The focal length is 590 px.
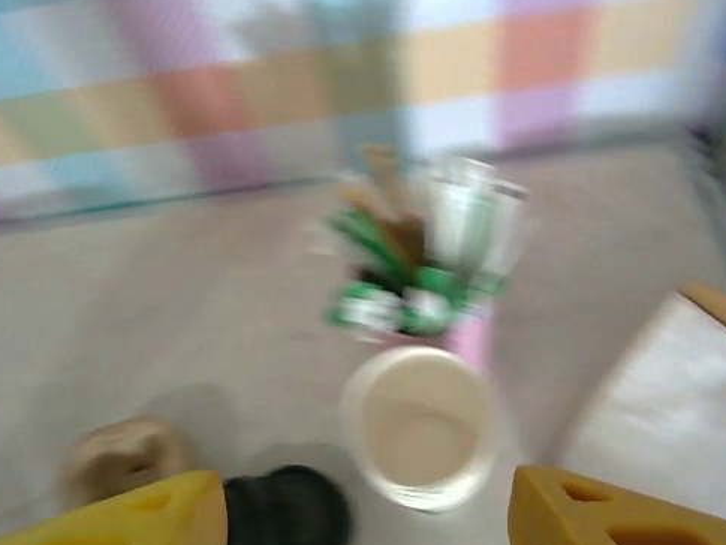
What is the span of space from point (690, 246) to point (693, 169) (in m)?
0.102

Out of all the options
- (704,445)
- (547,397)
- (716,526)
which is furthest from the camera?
(547,397)

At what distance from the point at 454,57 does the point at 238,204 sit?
292mm

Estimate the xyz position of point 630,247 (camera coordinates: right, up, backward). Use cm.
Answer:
(26.7, 2.5, -58.7)

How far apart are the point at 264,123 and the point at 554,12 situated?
1.012ft

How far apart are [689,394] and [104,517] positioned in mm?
510

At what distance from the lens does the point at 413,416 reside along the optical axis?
14.11 inches

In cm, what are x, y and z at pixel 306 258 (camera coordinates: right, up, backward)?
(-6.2, 1.5, -63.7)

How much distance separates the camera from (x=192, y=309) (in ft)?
2.051

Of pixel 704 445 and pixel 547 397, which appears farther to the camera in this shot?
pixel 547 397

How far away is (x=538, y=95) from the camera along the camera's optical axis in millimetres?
620

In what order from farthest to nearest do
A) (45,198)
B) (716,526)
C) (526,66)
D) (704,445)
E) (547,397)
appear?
(45,198)
(526,66)
(547,397)
(704,445)
(716,526)

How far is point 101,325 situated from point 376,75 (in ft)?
1.293

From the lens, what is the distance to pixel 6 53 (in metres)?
0.549

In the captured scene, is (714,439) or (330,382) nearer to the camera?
(714,439)

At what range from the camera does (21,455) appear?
566 millimetres

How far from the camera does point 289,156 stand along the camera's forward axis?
2.237ft

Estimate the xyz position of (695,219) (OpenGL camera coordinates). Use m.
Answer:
(0.335, 0.054, -0.594)

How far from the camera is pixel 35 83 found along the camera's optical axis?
58.1cm

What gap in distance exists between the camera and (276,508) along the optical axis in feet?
1.472

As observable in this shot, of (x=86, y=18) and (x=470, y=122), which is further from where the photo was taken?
(x=470, y=122)

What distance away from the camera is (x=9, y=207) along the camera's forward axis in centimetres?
73.5

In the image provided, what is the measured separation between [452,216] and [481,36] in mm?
244
